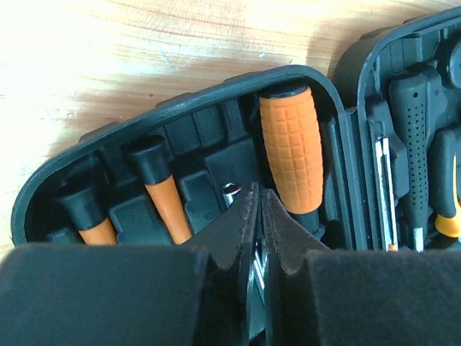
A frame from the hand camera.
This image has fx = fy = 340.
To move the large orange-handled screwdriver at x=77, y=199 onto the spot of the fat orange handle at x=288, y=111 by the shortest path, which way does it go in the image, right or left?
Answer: right
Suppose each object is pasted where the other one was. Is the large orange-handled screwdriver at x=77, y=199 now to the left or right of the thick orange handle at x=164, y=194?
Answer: right
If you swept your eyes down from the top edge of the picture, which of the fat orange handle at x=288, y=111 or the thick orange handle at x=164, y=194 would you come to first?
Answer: the fat orange handle
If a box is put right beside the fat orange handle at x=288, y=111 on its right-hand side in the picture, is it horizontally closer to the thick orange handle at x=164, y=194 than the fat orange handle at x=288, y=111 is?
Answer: no
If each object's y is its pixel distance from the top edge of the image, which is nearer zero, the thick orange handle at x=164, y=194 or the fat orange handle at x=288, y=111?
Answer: the fat orange handle
